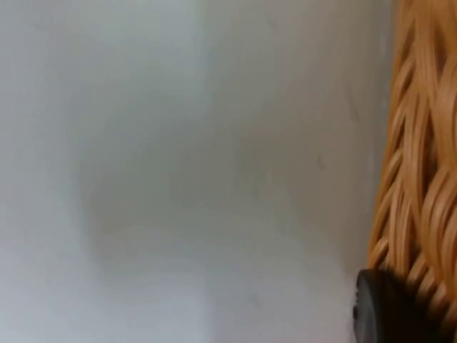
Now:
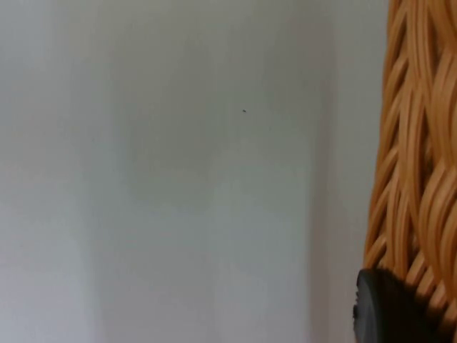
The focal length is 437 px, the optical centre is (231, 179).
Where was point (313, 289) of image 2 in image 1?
out of view
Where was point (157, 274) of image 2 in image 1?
out of view
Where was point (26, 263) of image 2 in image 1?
out of view
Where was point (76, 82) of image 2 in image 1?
out of view
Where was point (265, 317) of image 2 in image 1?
out of view
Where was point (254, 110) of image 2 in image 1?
out of view
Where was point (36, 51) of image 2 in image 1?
out of view
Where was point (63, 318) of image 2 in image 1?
out of view
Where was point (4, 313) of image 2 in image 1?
out of view
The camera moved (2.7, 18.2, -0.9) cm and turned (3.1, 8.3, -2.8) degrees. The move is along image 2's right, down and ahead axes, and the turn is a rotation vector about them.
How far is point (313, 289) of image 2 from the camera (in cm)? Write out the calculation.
Match in image 1: out of view, so can't triangulate
Depth by eye ≈ 22.8 cm
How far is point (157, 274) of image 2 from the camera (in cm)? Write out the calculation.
Match in image 1: out of view, so can't triangulate
Depth by eye ≈ 19.0 cm
